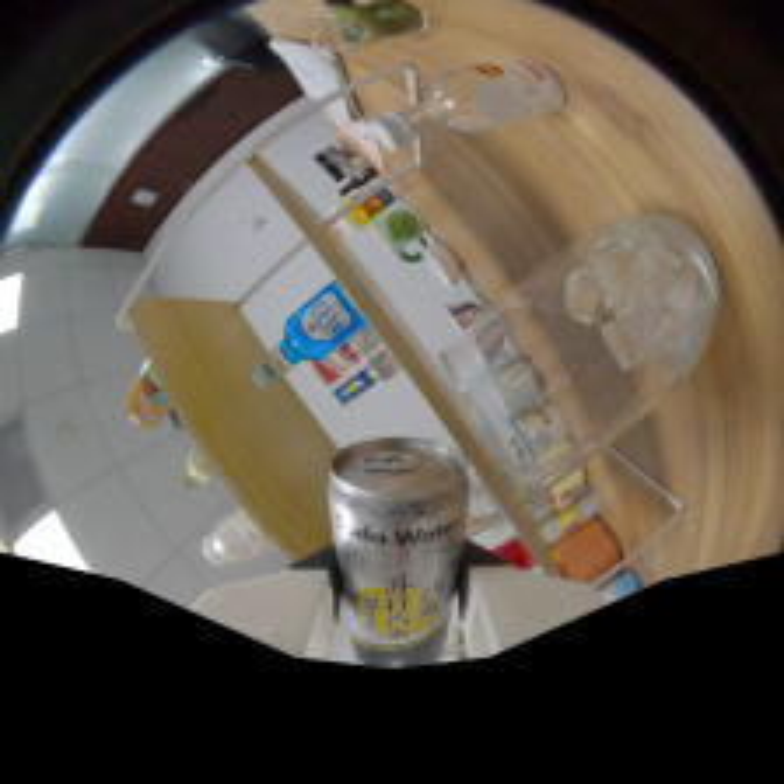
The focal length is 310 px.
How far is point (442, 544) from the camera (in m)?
0.094
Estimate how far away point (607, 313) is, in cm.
7.0
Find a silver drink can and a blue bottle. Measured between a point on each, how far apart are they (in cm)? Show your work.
Silver drink can: at (397, 509), depth ≈ 8.8 cm
Blue bottle: at (323, 323), depth ≈ 18.9 cm
Gap in the image plane ≈ 9.2 cm
Depth gap = 18.9 − 8.8 = 10.1 cm
Straight-line distance = √(gap in the image plane² + depth gap²) = √(9.2² + 10.1²) = 13.7 cm
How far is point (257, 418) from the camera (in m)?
0.287
